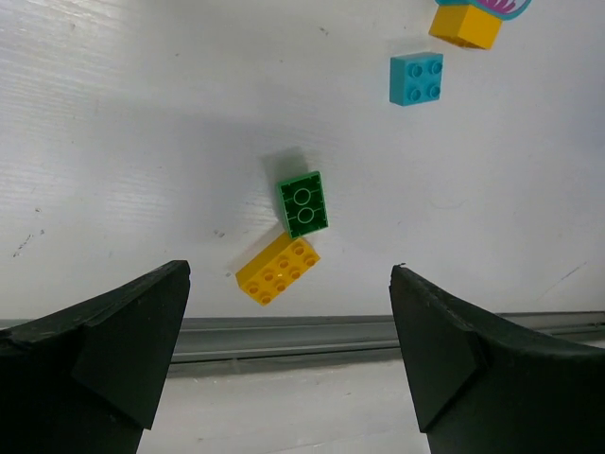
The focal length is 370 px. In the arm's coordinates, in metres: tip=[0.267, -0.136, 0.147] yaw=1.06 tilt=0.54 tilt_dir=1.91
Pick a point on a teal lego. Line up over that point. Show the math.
Teal lego: at (417, 71)
Going straight down, the gripper lands at: (224, 168)
Gap right in the image ~ 0.136 m
Gap up in the image ~ 0.062 m
Image right, in the arm's axes = (cos(yaw), sin(yaw)) = (cos(1.06), sin(1.06)) = (0.489, 0.872)
Image up, in the arm's axes = (-sin(yaw), cos(yaw)) = (-0.872, 0.489)
Move = gap right * image right + gap up * image up = 0.136 * (0.489, 0.872) + 0.062 * (-0.872, 0.489) = (0.012, 0.149) m
Target = tip + move = (0.267, -0.136) + (0.012, 0.149) = (0.279, 0.013) m
Length of the move = sqrt(0.012**2 + 0.149**2) = 0.149 m
Lined up before moving (within 0.02 m)? 0.149 >= 0.02, so no
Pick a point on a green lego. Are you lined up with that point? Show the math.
Green lego: at (301, 193)
Going straight down, the gripper lands at: (224, 168)
Gap right in the image ~ 0.052 m
Gap up in the image ~ -0.021 m
Image right, in the arm's axes = (cos(yaw), sin(yaw)) = (cos(1.06), sin(1.06)) = (0.489, 0.872)
Image up, in the arm's axes = (-sin(yaw), cos(yaw)) = (-0.872, 0.489)
Move = gap right * image right + gap up * image up = 0.052 * (0.489, 0.872) + (-0.021) * (-0.872, 0.489) = (0.044, 0.035) m
Target = tip + move = (0.267, -0.136) + (0.044, 0.035) = (0.311, -0.101) m
Length of the move = sqrt(0.044**2 + 0.035**2) = 0.056 m
Lined up (within 0.02 m)? 0.056 >= 0.02, so no
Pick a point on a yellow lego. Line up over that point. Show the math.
Yellow lego: at (286, 259)
Going straight down, the gripper lands at: (224, 168)
Gap right in the image ~ 0.039 m
Gap up in the image ~ -0.074 m
Image right, in the arm's axes = (cos(yaw), sin(yaw)) = (cos(1.06), sin(1.06)) = (0.489, 0.872)
Image up, in the arm's axes = (-sin(yaw), cos(yaw)) = (-0.872, 0.489)
Move = gap right * image right + gap up * image up = 0.039 * (0.489, 0.872) + (-0.074) * (-0.872, 0.489) = (0.084, -0.002) m
Target = tip + move = (0.267, -0.136) + (0.084, -0.002) = (0.351, -0.138) m
Length of the move = sqrt(0.084**2 + (-0.002)**2) = 0.084 m
Lined up before moving (within 0.02 m)? 0.084 >= 0.02, so no
